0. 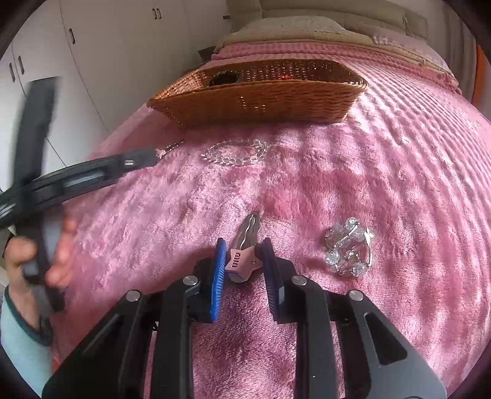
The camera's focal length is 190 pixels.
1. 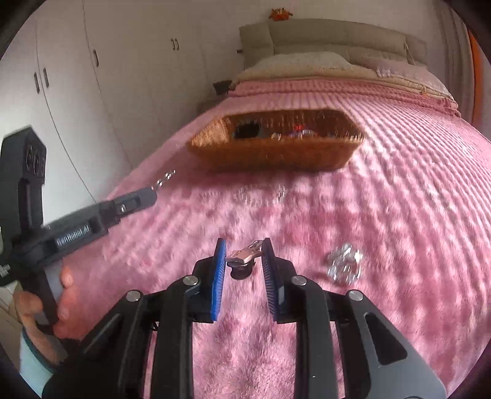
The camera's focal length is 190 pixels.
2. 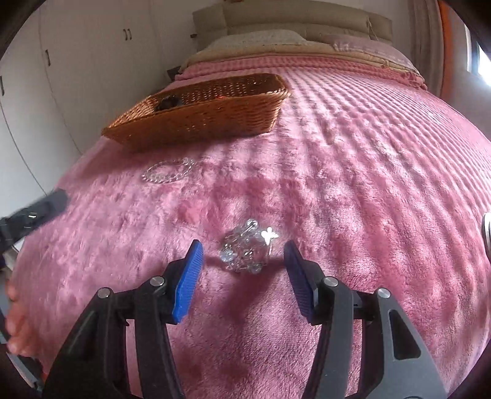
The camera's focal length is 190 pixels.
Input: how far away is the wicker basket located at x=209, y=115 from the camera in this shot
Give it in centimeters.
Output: 20.6 centimetres
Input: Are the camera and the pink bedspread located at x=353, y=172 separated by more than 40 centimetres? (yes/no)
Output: No
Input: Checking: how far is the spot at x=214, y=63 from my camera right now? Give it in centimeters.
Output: 88.2 centimetres
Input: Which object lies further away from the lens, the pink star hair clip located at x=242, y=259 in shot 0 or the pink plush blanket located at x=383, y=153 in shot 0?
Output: The pink plush blanket
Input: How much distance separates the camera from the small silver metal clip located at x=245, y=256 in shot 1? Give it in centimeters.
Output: 11.3 centimetres
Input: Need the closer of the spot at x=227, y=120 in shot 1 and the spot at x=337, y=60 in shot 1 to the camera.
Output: The spot at x=227, y=120 in shot 1
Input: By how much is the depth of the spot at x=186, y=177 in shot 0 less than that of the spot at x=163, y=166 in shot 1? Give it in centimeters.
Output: 21.7 centimetres
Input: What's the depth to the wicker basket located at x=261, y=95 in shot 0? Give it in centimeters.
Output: 18.0 centimetres
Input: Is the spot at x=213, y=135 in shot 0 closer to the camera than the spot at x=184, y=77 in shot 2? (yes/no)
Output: Yes
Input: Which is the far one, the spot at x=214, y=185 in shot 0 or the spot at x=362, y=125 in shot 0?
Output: The spot at x=362, y=125 in shot 0
